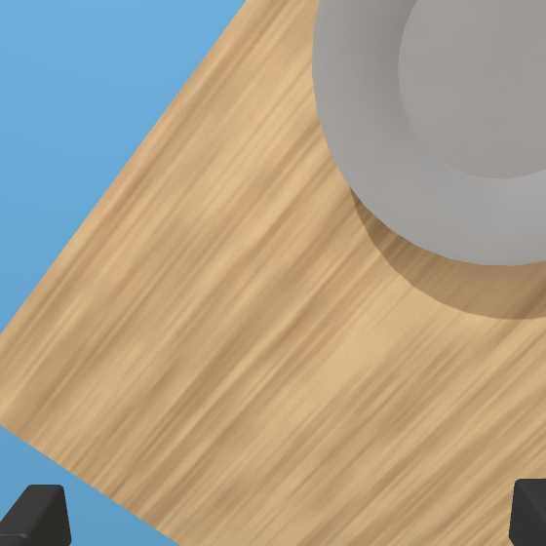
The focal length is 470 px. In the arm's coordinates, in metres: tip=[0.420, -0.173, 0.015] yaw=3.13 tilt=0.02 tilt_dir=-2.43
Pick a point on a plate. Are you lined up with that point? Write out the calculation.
Plate: at (440, 119)
Where the gripper would land: (279, 345)
Error right in the picture ≈ 0.068 m
Error up in the picture ≈ 0.101 m
Picture right, in the arm's axes = (cos(yaw), sin(yaw)) = (cos(3.13), sin(3.13)) = (-1.000, 0.012)
Picture up, in the arm's axes = (-sin(yaw), cos(yaw)) = (-0.012, -1.000)
Move = error right · picture right + error up · picture up = 0.068 · (-1.000, 0.012) + 0.101 · (-0.012, -1.000) = (-0.069, -0.100) m
Target = tip + move = (0.420, -0.173) + (-0.069, -0.100) = (0.351, -0.273) m
Length of the move = √((-0.069)² + (-0.100)²) = 0.121 m
Lined up (within 0.02 m)? 0.121 ≥ 0.02, so no
